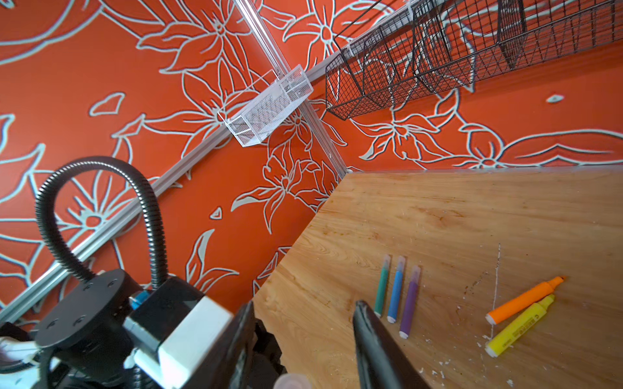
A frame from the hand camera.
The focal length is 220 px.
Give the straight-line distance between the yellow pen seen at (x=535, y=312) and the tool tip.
approximately 411 mm
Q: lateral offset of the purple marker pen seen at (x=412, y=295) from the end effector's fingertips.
right by 212 mm
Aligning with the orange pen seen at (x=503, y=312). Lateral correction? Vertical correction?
right by 304 mm, then down by 218 mm
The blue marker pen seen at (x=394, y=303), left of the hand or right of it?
right
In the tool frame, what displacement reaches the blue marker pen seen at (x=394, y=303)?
right by 181 mm, then down by 294 mm, then forward by 224 mm
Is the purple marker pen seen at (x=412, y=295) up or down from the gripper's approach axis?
down
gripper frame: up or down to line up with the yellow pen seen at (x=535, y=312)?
down
